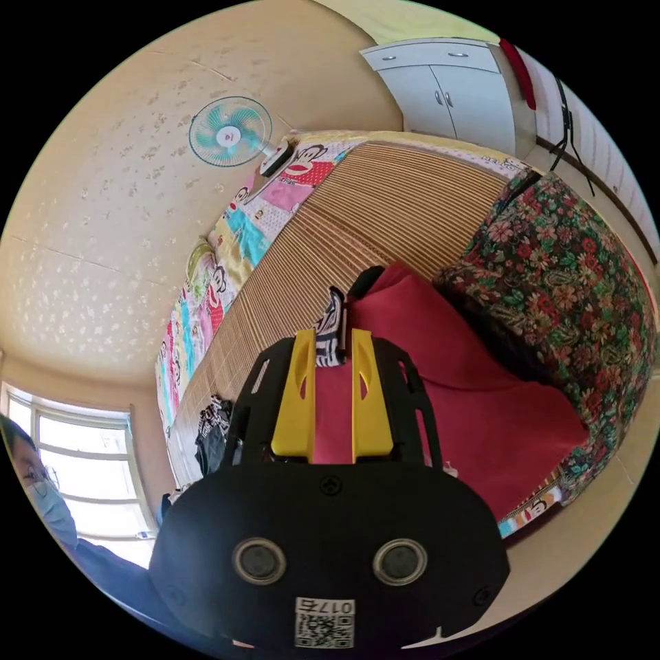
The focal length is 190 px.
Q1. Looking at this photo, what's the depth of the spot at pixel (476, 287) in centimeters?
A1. 17.8 centimeters

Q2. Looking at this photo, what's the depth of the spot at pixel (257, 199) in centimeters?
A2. 68.3 centimeters

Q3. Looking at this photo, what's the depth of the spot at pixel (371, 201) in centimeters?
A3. 35.1 centimeters

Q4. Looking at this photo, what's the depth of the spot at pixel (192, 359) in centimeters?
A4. 79.4 centimeters

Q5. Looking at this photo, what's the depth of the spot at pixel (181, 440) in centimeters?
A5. 80.7 centimeters

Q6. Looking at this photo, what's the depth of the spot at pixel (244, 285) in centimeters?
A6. 58.2 centimeters

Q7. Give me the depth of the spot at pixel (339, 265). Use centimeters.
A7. 37.1 centimeters

